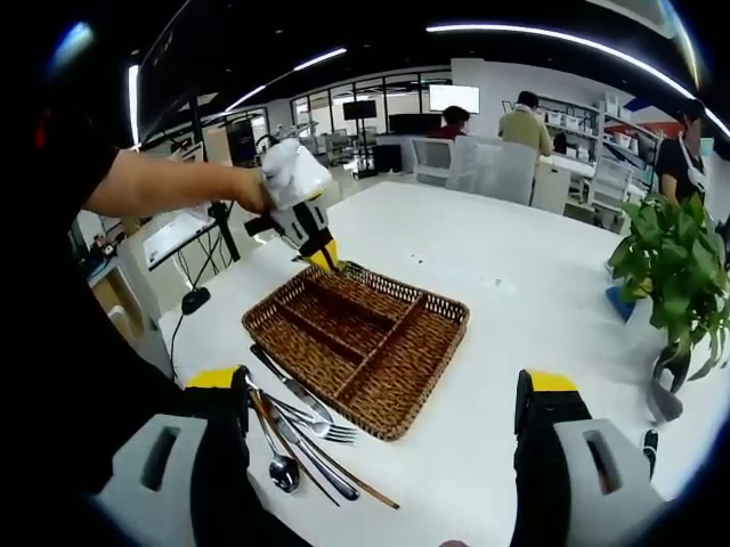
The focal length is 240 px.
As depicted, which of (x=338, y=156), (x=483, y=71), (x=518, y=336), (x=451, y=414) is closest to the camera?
(x=451, y=414)

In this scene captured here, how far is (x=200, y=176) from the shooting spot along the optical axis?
0.825 ft

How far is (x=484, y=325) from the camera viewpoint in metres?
0.417

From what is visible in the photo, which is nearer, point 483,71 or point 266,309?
point 266,309

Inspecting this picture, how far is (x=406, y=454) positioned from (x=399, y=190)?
104.1 cm

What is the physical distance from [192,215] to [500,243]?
1060mm

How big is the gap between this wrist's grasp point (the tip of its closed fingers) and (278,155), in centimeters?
22.8

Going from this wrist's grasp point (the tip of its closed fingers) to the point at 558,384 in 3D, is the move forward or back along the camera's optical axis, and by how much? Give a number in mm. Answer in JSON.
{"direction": "back", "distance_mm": 52}

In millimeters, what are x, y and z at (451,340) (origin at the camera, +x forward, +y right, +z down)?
(391, 126, 130)

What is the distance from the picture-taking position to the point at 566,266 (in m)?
0.531

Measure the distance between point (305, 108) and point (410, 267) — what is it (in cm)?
710.3

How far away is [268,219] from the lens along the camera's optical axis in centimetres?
29.1

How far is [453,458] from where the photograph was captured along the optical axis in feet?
0.757

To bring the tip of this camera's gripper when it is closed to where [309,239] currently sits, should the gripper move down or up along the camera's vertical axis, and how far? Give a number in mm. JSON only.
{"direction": "up", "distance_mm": 92}

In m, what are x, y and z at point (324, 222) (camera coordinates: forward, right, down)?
(0.343, -0.079, -0.063)

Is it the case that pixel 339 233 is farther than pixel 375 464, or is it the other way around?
pixel 339 233

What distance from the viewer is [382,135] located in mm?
4591

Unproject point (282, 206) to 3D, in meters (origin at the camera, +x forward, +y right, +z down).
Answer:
(0.261, -0.113, -0.069)

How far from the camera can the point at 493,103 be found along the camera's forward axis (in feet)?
13.208

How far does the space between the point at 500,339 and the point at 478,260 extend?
256mm

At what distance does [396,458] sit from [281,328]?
1.047 ft

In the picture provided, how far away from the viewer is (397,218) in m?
0.834

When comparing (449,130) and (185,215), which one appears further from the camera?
(449,130)

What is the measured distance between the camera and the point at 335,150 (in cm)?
559.6

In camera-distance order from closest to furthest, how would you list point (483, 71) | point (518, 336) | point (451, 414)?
1. point (451, 414)
2. point (518, 336)
3. point (483, 71)

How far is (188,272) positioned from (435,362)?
3.053m

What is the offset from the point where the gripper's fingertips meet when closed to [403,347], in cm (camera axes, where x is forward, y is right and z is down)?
(26.2, 3.0, 8.2)
